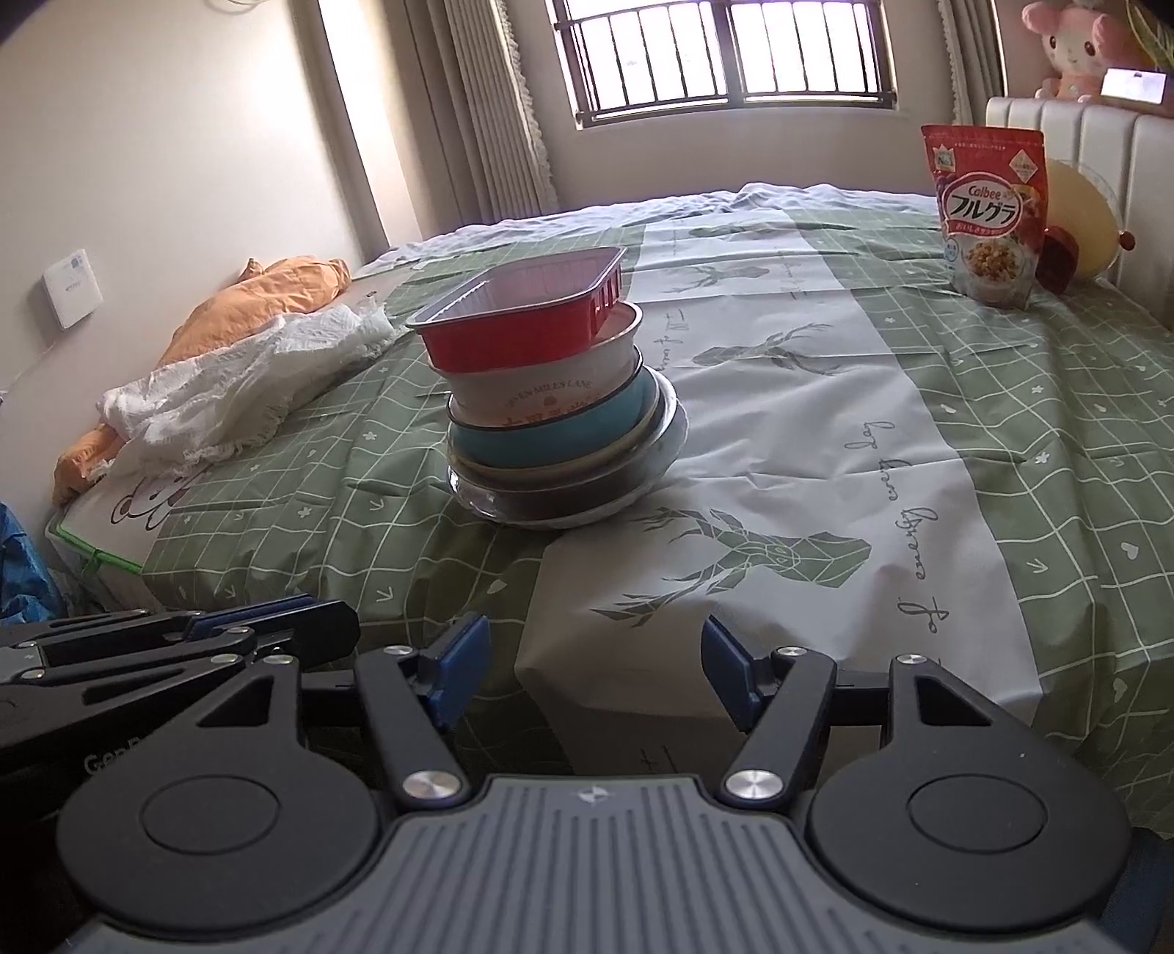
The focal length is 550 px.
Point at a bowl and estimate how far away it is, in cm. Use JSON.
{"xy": [540, 392], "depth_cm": 31.8}
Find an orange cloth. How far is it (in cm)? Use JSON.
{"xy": [295, 286], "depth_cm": 115.0}
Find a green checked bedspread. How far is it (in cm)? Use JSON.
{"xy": [907, 465], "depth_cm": 34.6}
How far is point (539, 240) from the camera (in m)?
1.202
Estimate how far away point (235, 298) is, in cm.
103.5
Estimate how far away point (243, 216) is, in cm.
121.6
